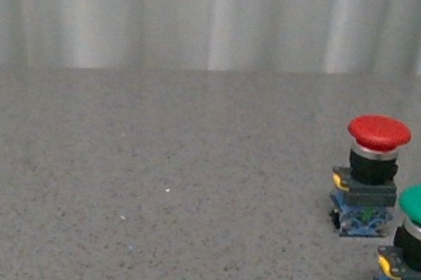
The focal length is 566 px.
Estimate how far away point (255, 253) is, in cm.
36.2
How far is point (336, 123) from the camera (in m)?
0.543
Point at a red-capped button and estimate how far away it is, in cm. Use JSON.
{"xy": [380, 133], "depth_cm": 34.9}
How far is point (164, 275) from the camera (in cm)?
34.2
